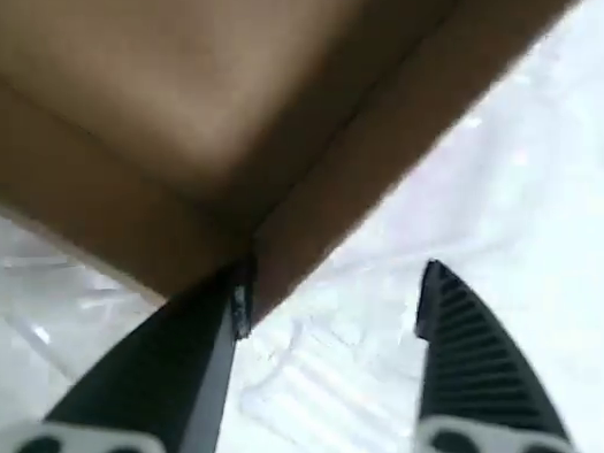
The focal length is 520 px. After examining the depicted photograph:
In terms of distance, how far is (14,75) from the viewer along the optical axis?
0.495ft

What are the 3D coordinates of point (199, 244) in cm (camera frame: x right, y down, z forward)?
(-3.1, 0.5, 15.7)

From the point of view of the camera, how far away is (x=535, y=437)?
3.08 inches

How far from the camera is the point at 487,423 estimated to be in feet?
0.270

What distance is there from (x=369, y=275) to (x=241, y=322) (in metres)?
0.073

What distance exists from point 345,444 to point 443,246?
4.07 inches

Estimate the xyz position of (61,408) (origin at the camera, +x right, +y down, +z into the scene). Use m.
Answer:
(-0.039, 0.030, 0.085)

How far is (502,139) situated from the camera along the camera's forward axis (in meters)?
0.164

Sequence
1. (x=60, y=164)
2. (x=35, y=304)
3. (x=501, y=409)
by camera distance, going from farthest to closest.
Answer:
(x=35, y=304)
(x=60, y=164)
(x=501, y=409)

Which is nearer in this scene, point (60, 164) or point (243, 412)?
point (60, 164)

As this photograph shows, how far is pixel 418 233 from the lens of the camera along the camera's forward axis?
18.0cm

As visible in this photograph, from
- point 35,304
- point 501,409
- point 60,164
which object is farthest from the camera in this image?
point 35,304

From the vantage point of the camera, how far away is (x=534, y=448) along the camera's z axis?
76mm

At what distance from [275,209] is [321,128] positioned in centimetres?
3.1

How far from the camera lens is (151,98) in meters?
0.155

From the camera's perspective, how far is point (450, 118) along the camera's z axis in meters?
0.114

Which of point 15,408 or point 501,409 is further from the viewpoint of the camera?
point 15,408

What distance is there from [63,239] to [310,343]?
0.107 m

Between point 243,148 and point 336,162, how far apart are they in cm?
3.1

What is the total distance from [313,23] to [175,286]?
0.269 feet

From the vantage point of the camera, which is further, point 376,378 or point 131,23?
point 376,378

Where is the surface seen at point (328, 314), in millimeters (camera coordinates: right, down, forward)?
(10, 33, 195)

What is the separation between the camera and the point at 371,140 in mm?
141
